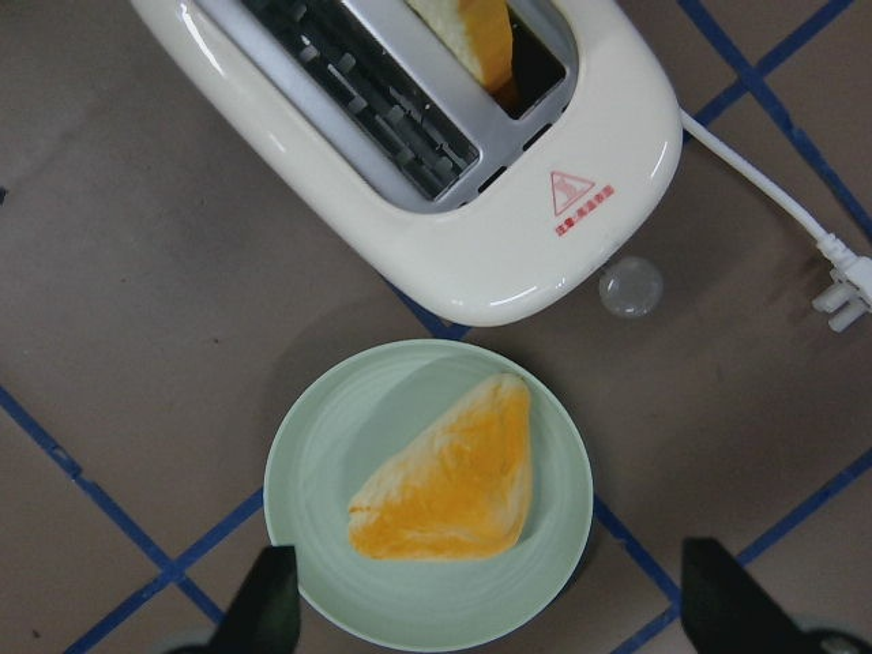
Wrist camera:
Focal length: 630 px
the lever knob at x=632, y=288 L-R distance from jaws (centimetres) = 10.5 right
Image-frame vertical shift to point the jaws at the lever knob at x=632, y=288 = up
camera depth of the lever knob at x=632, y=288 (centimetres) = 38.3
